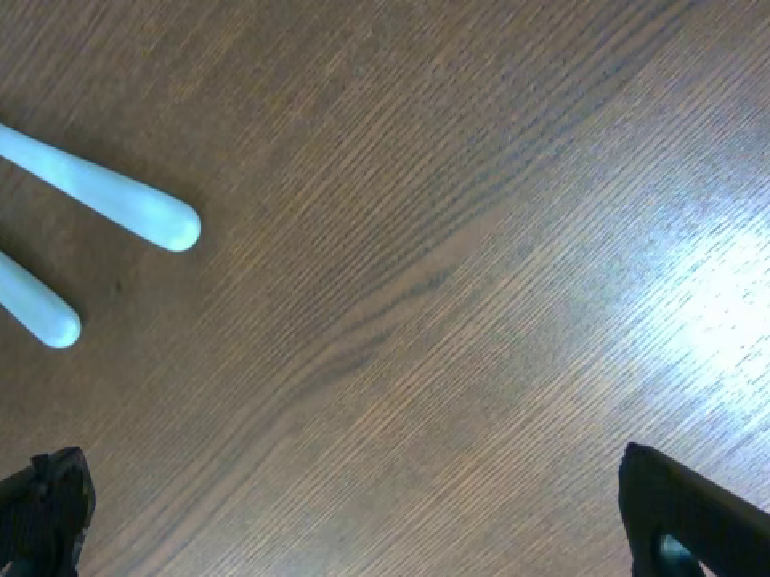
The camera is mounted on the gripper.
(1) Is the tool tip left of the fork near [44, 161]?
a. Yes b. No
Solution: b. No
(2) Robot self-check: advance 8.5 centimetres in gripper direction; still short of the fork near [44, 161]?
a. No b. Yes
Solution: b. Yes
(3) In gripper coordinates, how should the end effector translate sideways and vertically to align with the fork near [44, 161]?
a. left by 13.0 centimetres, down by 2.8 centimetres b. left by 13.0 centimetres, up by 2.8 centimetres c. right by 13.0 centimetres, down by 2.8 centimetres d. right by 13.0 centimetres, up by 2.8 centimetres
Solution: b. left by 13.0 centimetres, up by 2.8 centimetres
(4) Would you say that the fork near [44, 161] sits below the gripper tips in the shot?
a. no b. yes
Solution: a. no
